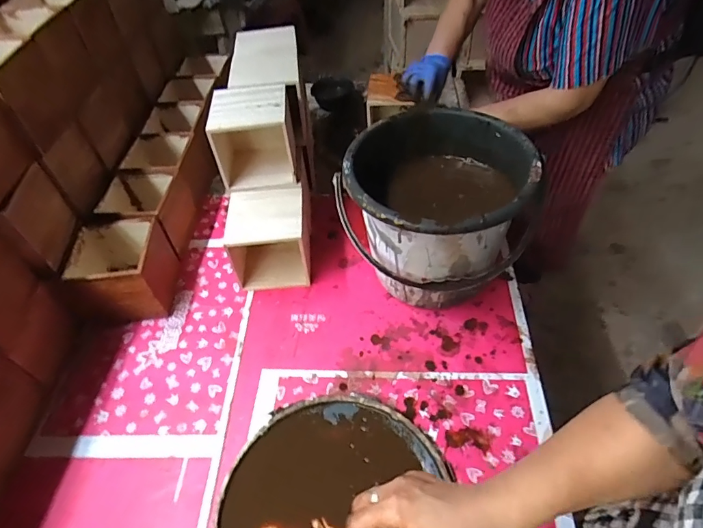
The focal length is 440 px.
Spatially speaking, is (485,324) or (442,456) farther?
(485,324)

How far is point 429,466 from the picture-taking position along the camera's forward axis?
0.56 m

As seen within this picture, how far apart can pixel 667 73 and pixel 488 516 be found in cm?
87.2

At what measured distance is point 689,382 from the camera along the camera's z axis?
306mm

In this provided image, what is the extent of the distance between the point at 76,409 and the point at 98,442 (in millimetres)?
75

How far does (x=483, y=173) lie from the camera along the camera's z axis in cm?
68.8

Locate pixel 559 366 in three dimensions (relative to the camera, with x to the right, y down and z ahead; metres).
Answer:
(0.596, 0.294, 1.248)

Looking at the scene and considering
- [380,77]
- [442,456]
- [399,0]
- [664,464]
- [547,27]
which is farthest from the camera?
[399,0]

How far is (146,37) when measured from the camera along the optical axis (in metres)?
0.95

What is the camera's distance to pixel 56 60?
2.265ft

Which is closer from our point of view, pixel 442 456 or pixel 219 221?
pixel 442 456

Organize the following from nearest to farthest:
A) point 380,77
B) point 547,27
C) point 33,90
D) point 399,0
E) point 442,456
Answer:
point 442,456
point 33,90
point 547,27
point 380,77
point 399,0

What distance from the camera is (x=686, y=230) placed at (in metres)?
1.66

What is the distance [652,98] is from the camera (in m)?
0.83

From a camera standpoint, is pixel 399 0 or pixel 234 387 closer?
pixel 234 387

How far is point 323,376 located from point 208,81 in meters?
0.79

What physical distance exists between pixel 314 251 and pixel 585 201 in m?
0.71

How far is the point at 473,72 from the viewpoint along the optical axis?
1.77 metres

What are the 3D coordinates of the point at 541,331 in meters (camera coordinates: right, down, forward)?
(0.580, 0.205, 1.329)

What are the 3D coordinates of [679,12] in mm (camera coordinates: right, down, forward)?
(548, -420, 730)

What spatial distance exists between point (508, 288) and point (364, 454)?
365 mm

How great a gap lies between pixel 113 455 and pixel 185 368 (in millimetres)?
148

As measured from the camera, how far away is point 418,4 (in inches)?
60.15
